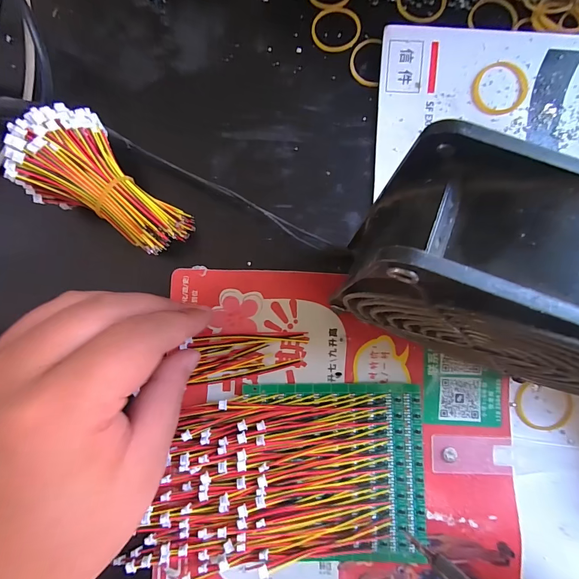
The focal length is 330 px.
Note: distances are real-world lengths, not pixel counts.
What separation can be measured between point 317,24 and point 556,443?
29.0 cm

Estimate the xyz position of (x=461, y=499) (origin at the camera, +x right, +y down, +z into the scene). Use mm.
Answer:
(95, 116, 185)

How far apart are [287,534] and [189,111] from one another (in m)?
0.253

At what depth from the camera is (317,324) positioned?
19.1cm

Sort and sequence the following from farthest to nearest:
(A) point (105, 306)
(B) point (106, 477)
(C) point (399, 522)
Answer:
1. (C) point (399, 522)
2. (A) point (105, 306)
3. (B) point (106, 477)

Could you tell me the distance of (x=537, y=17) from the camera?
0.205 metres

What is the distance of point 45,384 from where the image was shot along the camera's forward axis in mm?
104

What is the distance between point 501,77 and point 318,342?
0.638 feet

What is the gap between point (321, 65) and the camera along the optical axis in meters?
0.208

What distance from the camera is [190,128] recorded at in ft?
0.679

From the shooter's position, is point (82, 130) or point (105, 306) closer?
point (105, 306)

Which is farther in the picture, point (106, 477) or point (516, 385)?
point (516, 385)

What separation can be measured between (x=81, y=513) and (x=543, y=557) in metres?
0.235

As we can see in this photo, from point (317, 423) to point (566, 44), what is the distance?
10.67 inches

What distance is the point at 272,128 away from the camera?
0.677ft

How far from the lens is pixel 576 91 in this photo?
0.661 ft

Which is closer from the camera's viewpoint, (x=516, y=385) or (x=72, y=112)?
(x=72, y=112)

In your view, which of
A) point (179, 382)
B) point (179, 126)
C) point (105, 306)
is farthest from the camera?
point (179, 126)

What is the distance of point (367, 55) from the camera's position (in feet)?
0.680

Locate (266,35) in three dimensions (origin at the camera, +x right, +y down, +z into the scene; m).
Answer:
(-0.014, -0.161, 0.208)

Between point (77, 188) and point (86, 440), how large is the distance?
0.127m

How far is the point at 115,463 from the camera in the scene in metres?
0.121

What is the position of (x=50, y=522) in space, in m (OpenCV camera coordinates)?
(-0.074, 0.072, 0.103)
